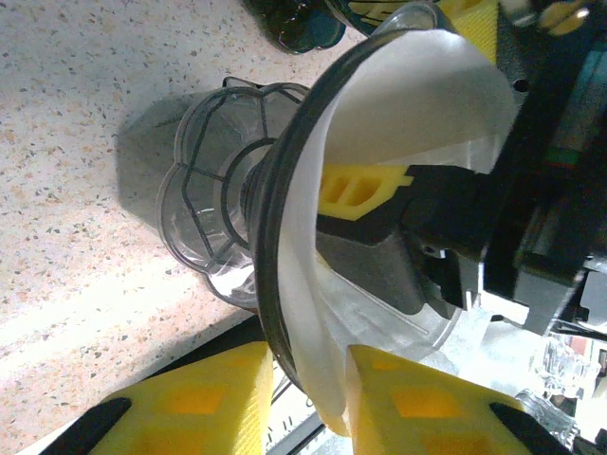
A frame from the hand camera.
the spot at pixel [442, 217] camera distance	0.084 m
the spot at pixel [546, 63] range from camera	0.092 m
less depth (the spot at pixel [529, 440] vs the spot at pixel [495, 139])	The spot at pixel [529, 440]
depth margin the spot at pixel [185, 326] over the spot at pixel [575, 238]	0.181 m
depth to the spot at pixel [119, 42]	0.199 m
